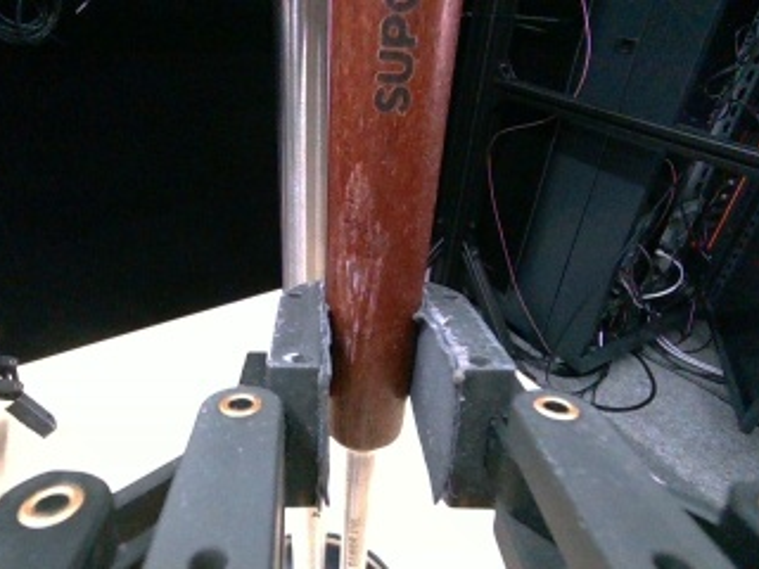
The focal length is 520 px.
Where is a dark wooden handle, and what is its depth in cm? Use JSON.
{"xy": [392, 41], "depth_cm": 7.0}
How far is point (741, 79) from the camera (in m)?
1.42
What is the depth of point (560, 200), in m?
1.31
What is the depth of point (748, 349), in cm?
132.7
